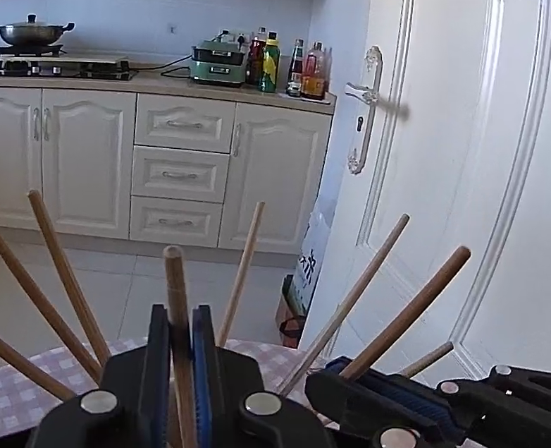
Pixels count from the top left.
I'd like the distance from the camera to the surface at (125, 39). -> 197.1 centimeters
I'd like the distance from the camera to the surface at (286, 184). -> 187.6 centimeters
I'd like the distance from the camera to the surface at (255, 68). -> 198.5 centimeters
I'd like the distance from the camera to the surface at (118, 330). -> 140.3 centimeters
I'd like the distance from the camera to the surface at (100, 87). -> 156.7 centimeters
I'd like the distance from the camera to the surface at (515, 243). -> 49.2 centimeters
